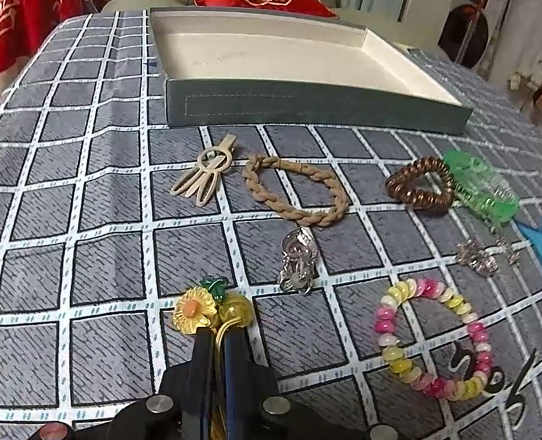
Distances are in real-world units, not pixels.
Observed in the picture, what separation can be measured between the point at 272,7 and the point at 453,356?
36.85 inches

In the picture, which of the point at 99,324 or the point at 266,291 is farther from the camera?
the point at 266,291

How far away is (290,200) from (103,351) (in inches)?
4.80

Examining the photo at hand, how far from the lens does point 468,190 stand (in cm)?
21.8

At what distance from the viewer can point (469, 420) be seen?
0.394ft

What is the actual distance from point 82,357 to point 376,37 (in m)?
0.470

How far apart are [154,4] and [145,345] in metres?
0.810

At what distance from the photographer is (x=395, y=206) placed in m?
0.205

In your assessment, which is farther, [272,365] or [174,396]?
[272,365]

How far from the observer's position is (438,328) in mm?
151

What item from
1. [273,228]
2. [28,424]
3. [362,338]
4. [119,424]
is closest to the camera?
[119,424]

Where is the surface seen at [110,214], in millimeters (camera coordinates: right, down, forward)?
(-79, -4, 156)

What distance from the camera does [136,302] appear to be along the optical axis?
129mm

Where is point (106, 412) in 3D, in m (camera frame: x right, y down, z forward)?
(-0.057, 0.068, 0.097)

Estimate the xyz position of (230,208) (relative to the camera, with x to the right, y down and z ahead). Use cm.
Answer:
(-2.0, -0.6, 17.3)

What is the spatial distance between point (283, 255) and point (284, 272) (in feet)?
0.033

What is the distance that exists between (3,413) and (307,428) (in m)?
0.112

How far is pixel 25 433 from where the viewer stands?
0.082m

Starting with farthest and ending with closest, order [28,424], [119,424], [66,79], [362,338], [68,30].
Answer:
[68,30]
[66,79]
[362,338]
[28,424]
[119,424]

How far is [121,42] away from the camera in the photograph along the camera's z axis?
12.33 inches

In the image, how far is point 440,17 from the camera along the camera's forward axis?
117.0cm

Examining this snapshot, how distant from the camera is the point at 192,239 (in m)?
0.156

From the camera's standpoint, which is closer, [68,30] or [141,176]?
[141,176]
